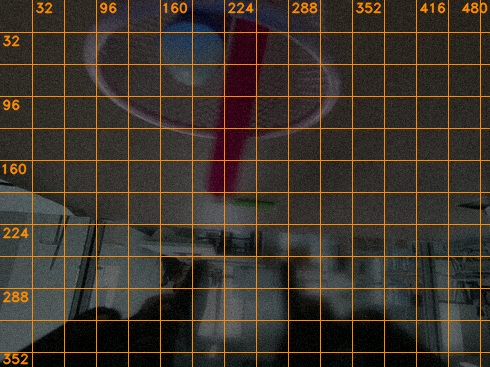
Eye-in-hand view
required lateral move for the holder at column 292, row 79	right
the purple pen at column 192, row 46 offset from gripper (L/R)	left by 13 mm
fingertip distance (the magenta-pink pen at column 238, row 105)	85 mm
